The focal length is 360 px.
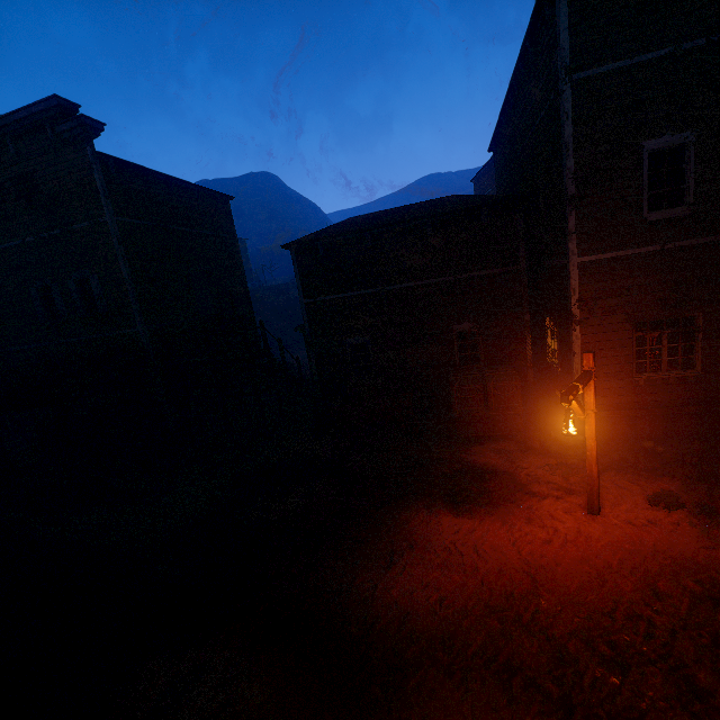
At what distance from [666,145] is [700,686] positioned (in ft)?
32.0

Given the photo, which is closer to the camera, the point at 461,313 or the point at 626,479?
the point at 626,479

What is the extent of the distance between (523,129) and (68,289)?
1764 cm

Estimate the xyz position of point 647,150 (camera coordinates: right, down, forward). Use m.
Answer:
(6.42, -4.69, 8.05)

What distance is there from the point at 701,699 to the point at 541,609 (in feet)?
5.93

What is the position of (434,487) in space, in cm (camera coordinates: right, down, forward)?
(190, 325, 916)

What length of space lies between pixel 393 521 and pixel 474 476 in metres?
2.62

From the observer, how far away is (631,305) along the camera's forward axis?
29.1ft

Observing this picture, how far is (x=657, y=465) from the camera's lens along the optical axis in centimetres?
852

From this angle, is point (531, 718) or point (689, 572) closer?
point (531, 718)

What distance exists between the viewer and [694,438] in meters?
9.33

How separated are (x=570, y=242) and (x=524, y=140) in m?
5.63

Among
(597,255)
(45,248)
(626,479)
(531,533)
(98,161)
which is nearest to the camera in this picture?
(531,533)

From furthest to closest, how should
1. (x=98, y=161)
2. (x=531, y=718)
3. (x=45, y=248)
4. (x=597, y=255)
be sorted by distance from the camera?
1. (x=45, y=248)
2. (x=98, y=161)
3. (x=597, y=255)
4. (x=531, y=718)

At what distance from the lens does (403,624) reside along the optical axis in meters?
5.69

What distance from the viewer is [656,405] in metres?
9.26

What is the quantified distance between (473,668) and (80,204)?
56.3ft

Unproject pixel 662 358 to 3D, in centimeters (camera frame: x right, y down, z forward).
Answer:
(756, -4, 901)

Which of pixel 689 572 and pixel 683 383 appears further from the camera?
pixel 683 383

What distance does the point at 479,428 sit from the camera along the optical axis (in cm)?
1130

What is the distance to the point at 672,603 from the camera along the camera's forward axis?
17.5 feet

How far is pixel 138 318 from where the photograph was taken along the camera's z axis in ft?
44.2

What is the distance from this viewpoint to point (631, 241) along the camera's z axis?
8.55 meters
